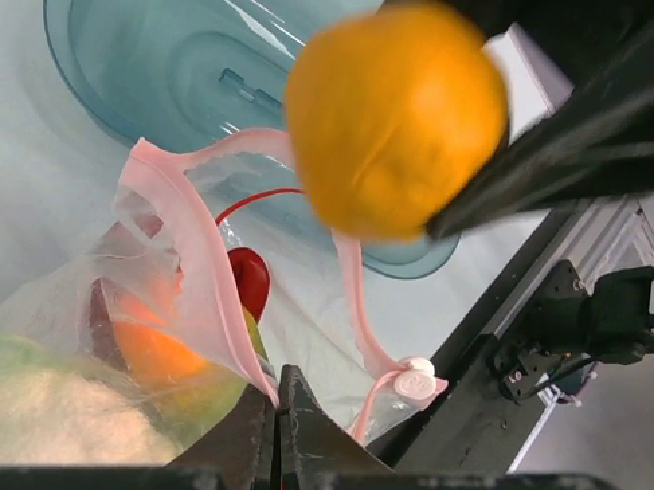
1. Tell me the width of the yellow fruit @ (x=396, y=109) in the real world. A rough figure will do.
~0.06 m
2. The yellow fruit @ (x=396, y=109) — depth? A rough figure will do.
~0.13 m
